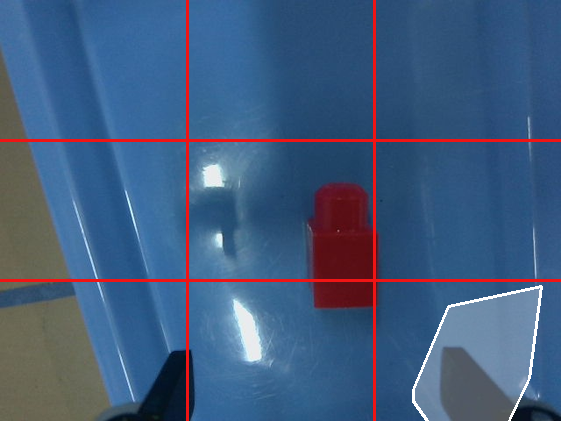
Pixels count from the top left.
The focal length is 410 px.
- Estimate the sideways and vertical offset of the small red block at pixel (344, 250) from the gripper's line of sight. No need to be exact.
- Before approaching the small red block at pixel (344, 250), the arm must first move 0.02m right and 0.04m up.
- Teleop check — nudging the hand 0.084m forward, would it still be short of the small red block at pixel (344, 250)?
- No
